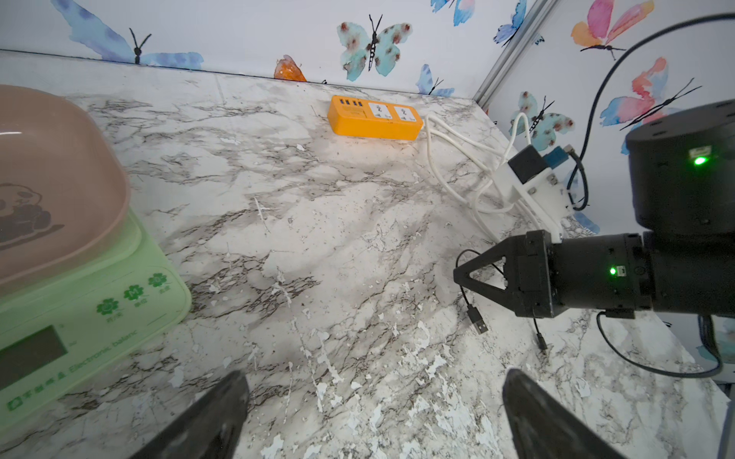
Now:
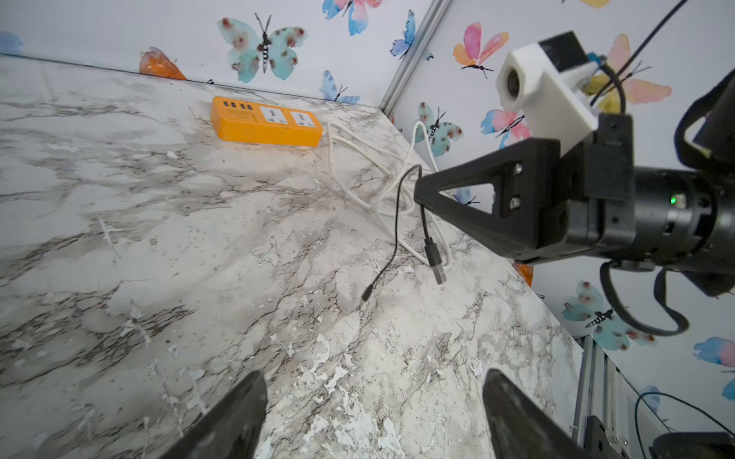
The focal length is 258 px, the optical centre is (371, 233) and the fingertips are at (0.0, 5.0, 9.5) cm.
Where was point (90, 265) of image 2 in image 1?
[251, 235]
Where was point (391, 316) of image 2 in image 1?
[488, 316]
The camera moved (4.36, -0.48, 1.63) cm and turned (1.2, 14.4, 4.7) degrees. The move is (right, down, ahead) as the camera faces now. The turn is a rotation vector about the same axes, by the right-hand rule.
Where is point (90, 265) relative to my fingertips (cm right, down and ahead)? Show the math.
Match in image 1: (251, 235)
Lens distortion: small
Corrected for the turn = (251, 235) rotated by (-1.2, -14.4, -4.7) degrees = (160, 256)
Shift in x = 160 - 90 = 70 px
Pixels from centre = 160 - 371 = -211 px
Depth = (focal length × move right - pixels from centre × move ahead) / shift = (258 × 4.36 - (-211) × 1.63) / 70 = (1124.88 - (-343.93)) / 70 = 1468.81 / 70 = 21.0 cm
Right of the camera ≈ -22.9 cm
Down from the camera ≈ 2.4 cm
Offset = (right, down, depth) - fingertips = (-22.9, 2.4, 21.0) - (0.0, 5.0, 9.5) = (-22.9, -2.6, 11.5) cm
Would closing now pinch that exact spot? no
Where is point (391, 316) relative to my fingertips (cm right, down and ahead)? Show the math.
Match in image 1: (488, 316)
Lens distortion: small
Corrected for the turn = (488, 316) rotated by (-1.2, -14.4, -4.7) degrees = (423, 309)
Shift in x = 423 - 391 = 32 px
Pixels from centre = 423 - 371 = 52 px
Depth = (focal length × move right - pixels from centre × move ahead) / shift = (258 × 4.36 - 52 × 1.63) / 32 = (1124.88 - 84.76) / 32 = 1040.12 / 32 = 32.5 cm
Right of the camera ≈ 2.6 cm
Down from the camera ≈ 9.7 cm
Offset = (right, down, depth) - fingertips = (2.6, 9.7, 32.5) - (0.0, 5.0, 9.5) = (2.6, 4.7, 23.0) cm
Would closing now pinch that exact spot? no
